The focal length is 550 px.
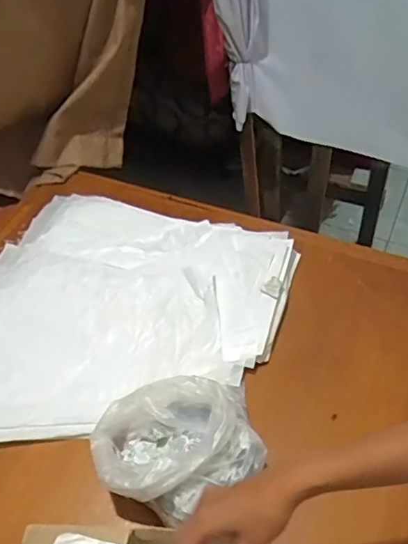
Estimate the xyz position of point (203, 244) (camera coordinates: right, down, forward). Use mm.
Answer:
(1, -39, 853)

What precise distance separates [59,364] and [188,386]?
0.673 feet

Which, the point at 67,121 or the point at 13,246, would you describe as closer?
the point at 13,246

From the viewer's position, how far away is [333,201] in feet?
5.96

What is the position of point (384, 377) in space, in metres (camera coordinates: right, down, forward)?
(0.245, 0.143, 0.714)

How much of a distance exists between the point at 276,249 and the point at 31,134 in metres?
0.48

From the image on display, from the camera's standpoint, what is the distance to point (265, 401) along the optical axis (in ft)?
2.31

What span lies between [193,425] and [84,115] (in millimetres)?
623

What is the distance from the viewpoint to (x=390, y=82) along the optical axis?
1256 mm

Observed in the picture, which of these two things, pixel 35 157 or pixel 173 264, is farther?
pixel 35 157

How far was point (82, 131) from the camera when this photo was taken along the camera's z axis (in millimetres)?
1040

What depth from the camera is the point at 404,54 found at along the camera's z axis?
3.887 ft

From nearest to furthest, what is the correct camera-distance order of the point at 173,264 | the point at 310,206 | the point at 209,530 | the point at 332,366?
the point at 209,530
the point at 332,366
the point at 173,264
the point at 310,206

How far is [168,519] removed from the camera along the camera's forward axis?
1.924ft

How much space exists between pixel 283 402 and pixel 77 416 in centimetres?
26.9

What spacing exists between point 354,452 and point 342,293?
39.7 centimetres

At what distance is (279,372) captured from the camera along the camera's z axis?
2.391 ft

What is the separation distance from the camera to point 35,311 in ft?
2.67

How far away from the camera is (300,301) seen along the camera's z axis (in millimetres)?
804

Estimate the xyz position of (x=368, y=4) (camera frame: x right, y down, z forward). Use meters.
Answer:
(0.330, -0.524, 1.133)

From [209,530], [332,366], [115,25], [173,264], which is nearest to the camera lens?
[209,530]

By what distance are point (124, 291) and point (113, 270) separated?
42 millimetres
